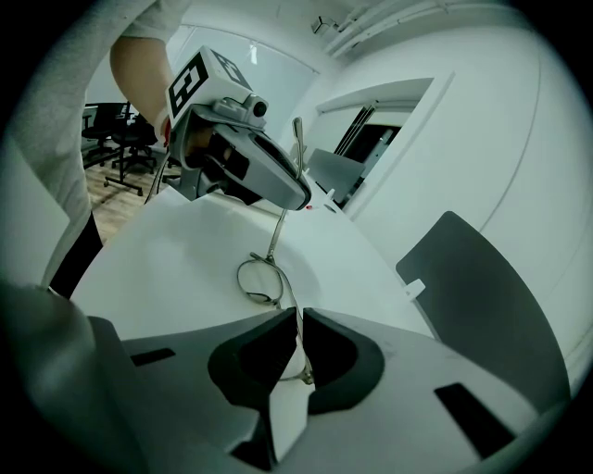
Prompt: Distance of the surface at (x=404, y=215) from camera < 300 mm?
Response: No.

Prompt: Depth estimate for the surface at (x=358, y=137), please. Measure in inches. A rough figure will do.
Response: That's 46 in.

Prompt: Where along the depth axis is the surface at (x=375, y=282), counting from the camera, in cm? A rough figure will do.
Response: The camera is 29 cm from the surface at (x=375, y=282).

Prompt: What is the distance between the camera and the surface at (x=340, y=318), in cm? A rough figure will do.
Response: 8 cm.

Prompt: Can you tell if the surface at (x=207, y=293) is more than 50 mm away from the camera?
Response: Yes.

